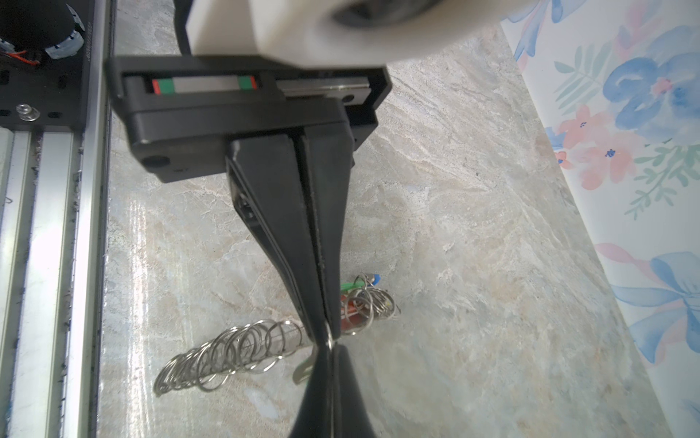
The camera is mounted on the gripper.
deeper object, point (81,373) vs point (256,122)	Point (81,373)
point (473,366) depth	298 mm
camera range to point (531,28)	528 mm
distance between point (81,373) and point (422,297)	328 mm
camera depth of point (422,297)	303 mm
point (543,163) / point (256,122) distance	572 mm
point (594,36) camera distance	442 mm
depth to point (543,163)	460 mm
